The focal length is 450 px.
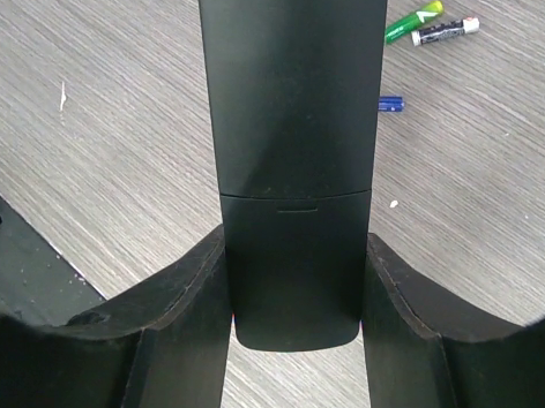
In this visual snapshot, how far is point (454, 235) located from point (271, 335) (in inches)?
7.47

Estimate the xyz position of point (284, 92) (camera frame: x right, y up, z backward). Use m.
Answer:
(0.003, 0.024, -0.097)

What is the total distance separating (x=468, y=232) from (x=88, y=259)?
0.923 ft

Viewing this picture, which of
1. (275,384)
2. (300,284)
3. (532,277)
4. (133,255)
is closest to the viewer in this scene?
(300,284)

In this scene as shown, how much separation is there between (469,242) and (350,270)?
0.187 meters

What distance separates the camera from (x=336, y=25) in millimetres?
90

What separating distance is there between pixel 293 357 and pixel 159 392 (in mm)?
252

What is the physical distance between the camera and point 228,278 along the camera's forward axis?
12.6 cm

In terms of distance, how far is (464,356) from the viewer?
5.1 cm

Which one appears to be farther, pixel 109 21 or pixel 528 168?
pixel 109 21

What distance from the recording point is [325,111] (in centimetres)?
10.0

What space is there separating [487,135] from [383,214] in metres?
0.083

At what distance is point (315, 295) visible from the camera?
0.126 m

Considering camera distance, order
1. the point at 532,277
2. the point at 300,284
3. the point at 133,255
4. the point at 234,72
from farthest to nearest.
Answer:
the point at 133,255, the point at 532,277, the point at 300,284, the point at 234,72

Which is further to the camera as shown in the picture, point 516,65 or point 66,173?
point 66,173

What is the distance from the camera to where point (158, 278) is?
101 millimetres

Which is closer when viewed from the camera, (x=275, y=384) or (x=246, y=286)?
(x=246, y=286)

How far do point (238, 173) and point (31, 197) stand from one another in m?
0.334

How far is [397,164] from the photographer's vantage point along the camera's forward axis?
0.964ft

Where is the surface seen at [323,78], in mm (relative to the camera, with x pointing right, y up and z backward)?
(11, 27, -96)

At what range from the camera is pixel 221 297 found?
12.1 cm

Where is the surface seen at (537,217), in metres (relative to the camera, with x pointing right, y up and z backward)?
(0.163, -0.008, -0.267)

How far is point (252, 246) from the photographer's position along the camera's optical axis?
118mm
